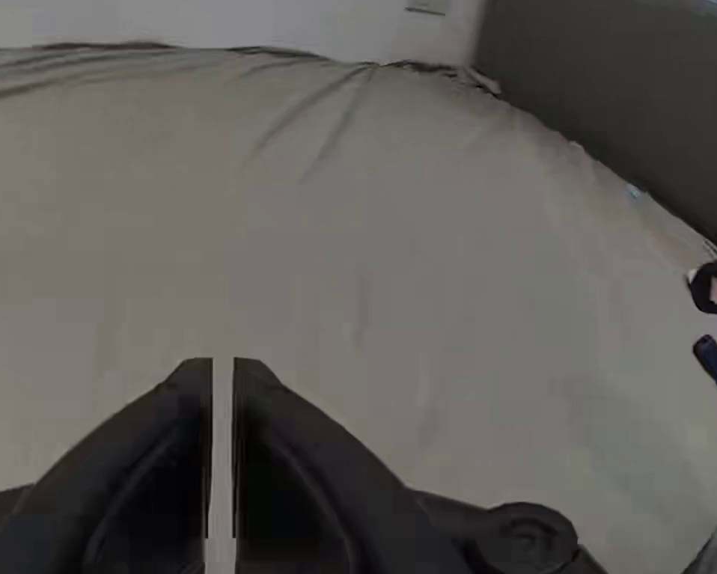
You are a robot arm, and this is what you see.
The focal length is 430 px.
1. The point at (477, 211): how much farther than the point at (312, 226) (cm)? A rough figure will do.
About 14 cm.
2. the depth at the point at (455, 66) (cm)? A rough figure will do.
About 149 cm.
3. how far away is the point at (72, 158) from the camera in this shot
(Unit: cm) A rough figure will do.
About 51 cm.
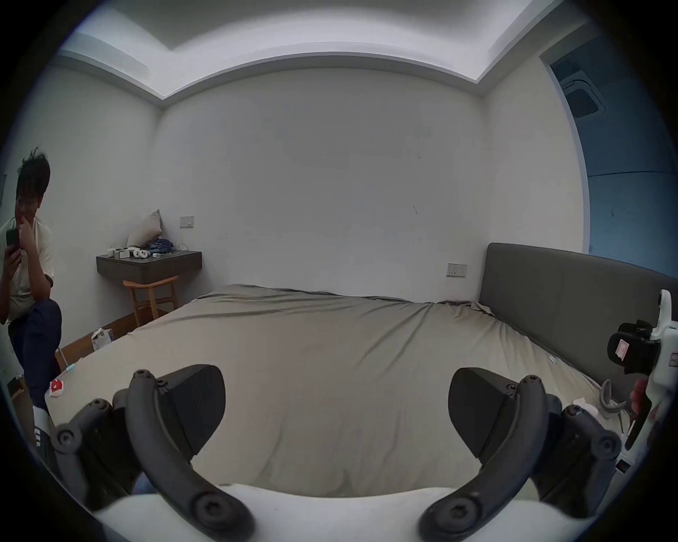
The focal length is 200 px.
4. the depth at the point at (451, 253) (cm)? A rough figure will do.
About 132 cm.
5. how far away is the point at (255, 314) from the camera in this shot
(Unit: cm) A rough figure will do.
About 95 cm.
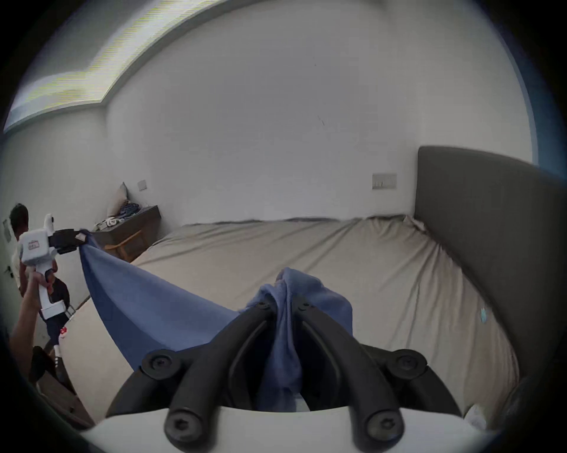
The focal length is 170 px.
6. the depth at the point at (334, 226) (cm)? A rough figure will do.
About 102 cm.
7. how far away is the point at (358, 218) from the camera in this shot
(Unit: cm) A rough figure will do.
About 109 cm.
